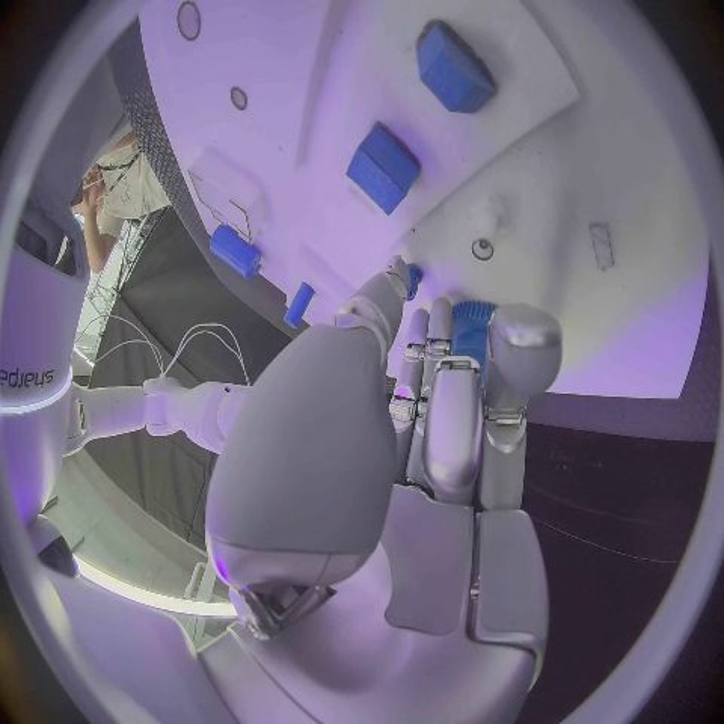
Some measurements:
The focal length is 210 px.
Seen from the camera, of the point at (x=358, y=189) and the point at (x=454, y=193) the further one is the point at (x=358, y=189).
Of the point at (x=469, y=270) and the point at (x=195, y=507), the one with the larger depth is the point at (x=195, y=507).
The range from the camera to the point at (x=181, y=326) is 86.1 cm.
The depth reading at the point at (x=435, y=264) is 10.9 cm.
